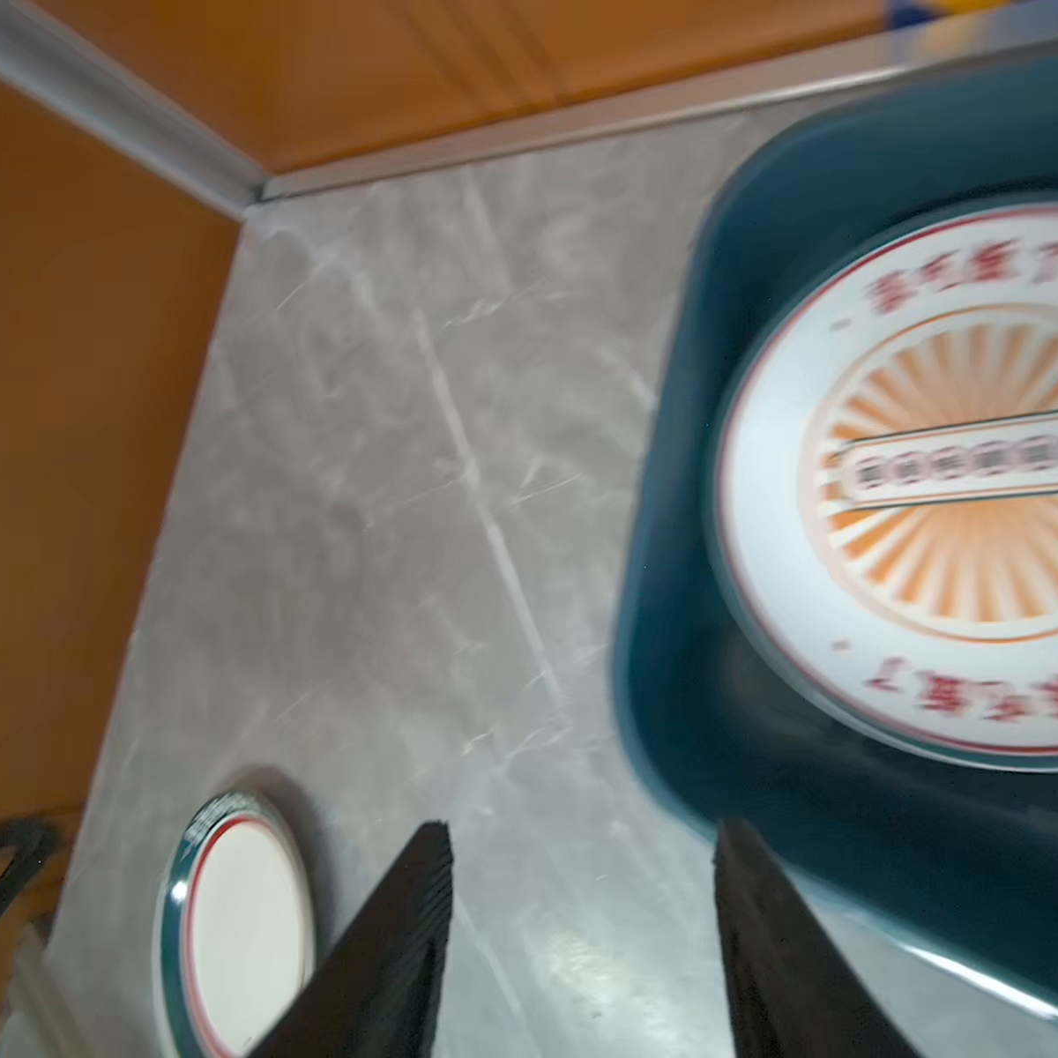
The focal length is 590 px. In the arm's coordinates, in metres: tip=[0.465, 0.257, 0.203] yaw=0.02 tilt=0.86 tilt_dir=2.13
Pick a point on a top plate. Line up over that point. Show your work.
Top plate: at (1045, 475)
Spot straight below the gripper: (804, 737)
Error right in the picture ≈ 0.091 m
Error up in the picture ≈ 0.084 m
Picture right, in the arm's axes = (cos(yaw), sin(yaw)) = (cos(0.02), sin(0.02)) = (1.000, 0.020)
Picture up, in the arm's axes = (-sin(yaw), cos(yaw)) = (-0.020, 1.000)
Move = error right × picture right + error up × picture up = 0.091 × (1.000, 0.020) + 0.084 × (-0.020, 1.000) = (0.089, 0.086) m
Target = tip + move = (0.465, 0.257) + (0.089, 0.086) = (0.554, 0.343) m
Distance to move = √(0.089² + 0.086²) = 0.124 m
Lined up before moving (within 0.02 m)? 0.124 ≥ 0.02, so no
